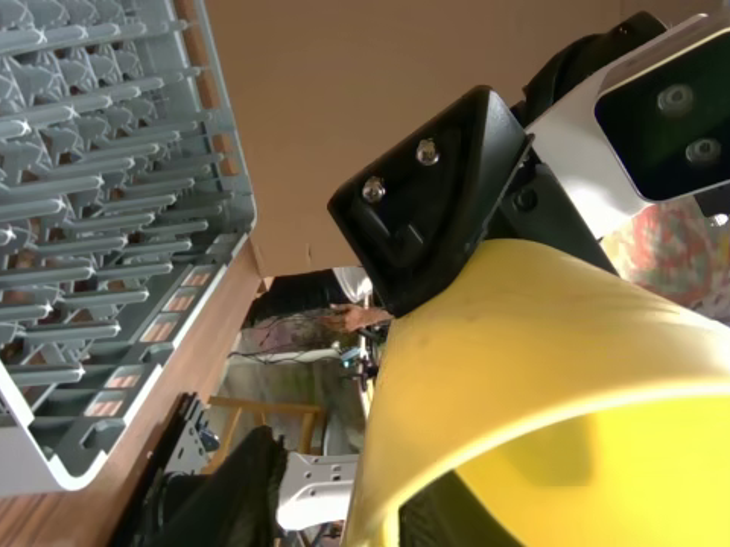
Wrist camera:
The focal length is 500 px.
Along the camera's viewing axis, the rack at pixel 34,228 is 40 cm out.
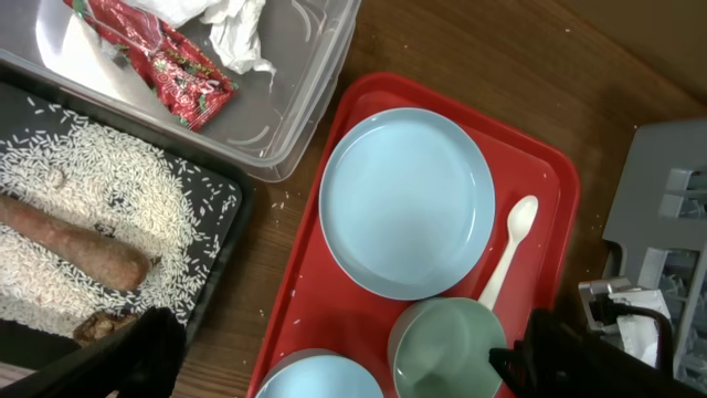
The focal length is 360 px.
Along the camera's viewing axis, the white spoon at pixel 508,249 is 39 cm out.
